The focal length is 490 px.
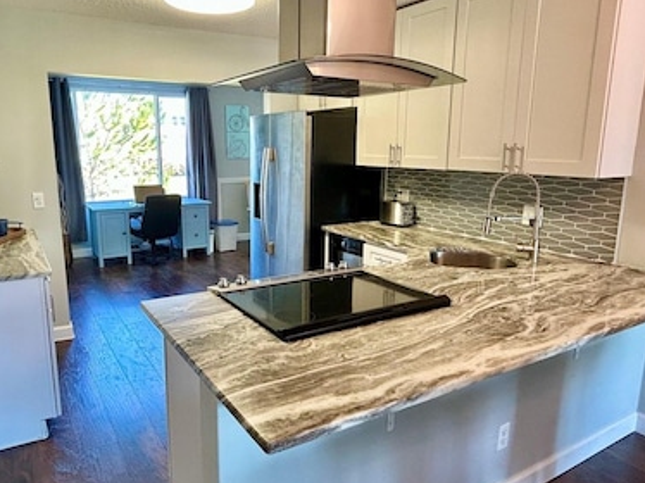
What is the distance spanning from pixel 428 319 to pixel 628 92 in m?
1.50

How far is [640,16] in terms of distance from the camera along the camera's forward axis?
7.31ft

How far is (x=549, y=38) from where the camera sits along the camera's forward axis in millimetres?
2344

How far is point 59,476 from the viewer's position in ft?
6.80

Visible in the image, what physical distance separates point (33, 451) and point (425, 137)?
8.83 ft

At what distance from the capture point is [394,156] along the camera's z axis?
10.5ft

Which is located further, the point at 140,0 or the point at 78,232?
the point at 78,232

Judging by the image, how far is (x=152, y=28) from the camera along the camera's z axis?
357 centimetres

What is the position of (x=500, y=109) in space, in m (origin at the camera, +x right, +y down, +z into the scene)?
(0.89, -0.67, 2.56)

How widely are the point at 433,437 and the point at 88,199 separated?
5.99 metres

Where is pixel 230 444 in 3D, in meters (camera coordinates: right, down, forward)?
(-0.24, 0.53, 1.25)

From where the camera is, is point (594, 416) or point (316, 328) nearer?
point (316, 328)

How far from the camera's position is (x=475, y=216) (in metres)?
3.15

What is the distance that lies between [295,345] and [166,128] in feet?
19.8

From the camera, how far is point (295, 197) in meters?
3.53

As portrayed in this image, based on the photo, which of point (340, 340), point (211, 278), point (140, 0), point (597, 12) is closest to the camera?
point (340, 340)

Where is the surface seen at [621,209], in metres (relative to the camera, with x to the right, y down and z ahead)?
(1.44, -0.15, 2.49)

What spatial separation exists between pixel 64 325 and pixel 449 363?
3.24 metres

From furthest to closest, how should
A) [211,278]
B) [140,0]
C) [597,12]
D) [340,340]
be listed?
1. [211,278]
2. [140,0]
3. [597,12]
4. [340,340]

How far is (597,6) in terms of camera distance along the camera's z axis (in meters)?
2.19

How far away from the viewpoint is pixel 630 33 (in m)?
2.20

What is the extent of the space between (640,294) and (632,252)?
52 cm

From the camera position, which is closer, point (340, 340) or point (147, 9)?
point (340, 340)
